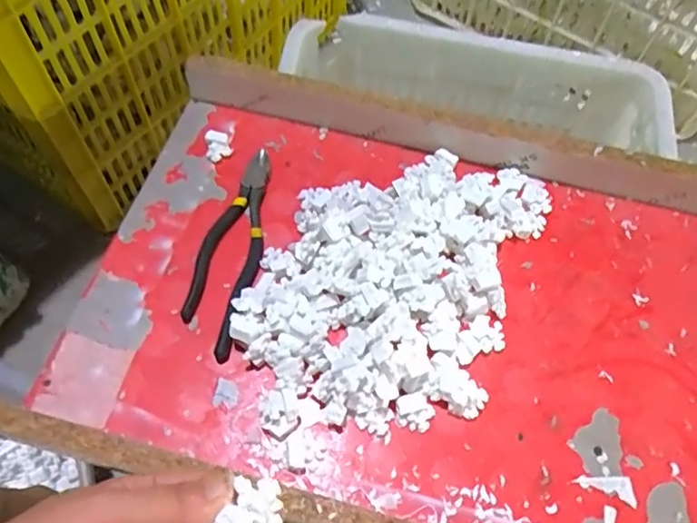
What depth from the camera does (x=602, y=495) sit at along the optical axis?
416 mm

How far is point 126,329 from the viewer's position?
46.0cm

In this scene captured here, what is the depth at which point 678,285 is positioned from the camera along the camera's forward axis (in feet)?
1.651

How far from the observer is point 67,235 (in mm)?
871

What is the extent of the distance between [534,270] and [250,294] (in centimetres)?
25.0

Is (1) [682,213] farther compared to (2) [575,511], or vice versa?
(1) [682,213]

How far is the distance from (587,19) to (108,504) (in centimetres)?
99.5

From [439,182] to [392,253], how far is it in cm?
8.9

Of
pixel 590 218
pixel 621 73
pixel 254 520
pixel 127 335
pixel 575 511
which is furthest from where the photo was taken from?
pixel 621 73

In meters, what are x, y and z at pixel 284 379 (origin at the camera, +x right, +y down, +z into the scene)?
(-0.049, 0.090, 0.430)

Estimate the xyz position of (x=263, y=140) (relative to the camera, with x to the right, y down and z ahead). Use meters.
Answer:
(-0.083, -0.119, 0.558)

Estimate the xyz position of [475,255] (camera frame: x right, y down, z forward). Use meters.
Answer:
(0.107, -0.005, 0.478)

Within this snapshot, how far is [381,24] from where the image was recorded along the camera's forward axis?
0.644 m

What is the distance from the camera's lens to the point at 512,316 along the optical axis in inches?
18.84

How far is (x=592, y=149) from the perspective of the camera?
0.520 m

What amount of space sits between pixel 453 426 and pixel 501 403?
1.72 inches

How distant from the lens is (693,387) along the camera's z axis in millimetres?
457

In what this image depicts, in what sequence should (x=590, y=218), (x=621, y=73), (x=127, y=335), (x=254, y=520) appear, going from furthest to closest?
1. (x=621, y=73)
2. (x=590, y=218)
3. (x=127, y=335)
4. (x=254, y=520)

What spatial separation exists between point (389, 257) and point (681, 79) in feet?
2.367

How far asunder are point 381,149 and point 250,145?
0.129 meters

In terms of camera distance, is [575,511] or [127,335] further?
[127,335]

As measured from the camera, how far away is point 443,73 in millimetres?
698

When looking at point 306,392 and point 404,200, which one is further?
point 404,200
